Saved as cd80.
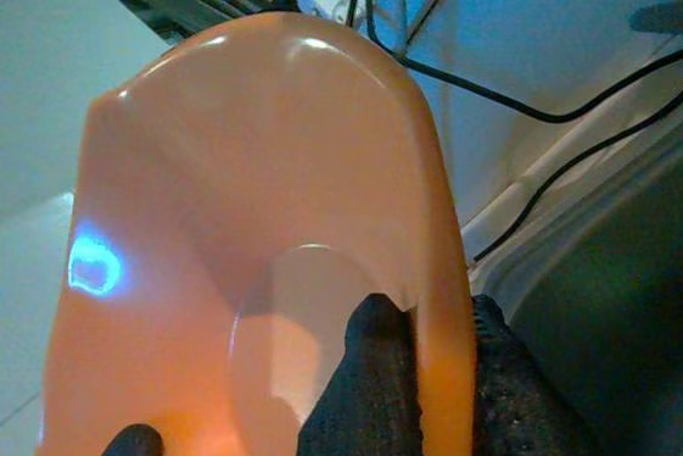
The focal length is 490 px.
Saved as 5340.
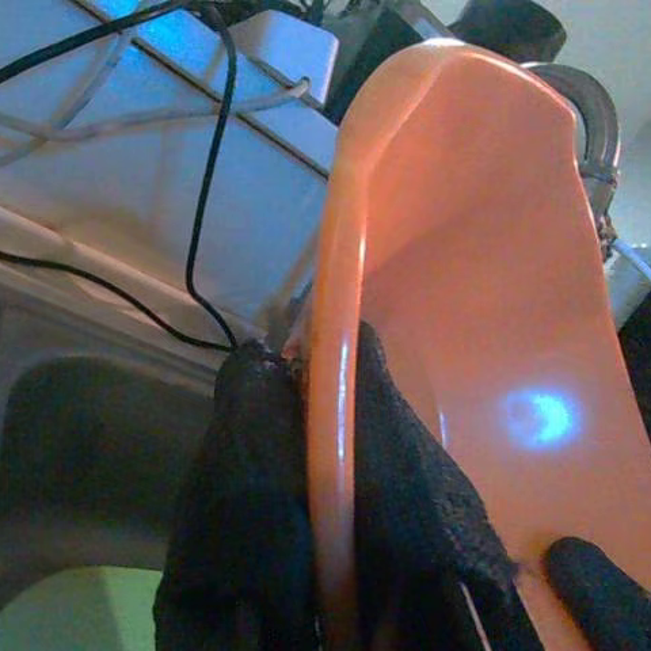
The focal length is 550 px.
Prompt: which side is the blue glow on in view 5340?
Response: Right

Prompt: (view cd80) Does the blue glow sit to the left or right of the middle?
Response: Left

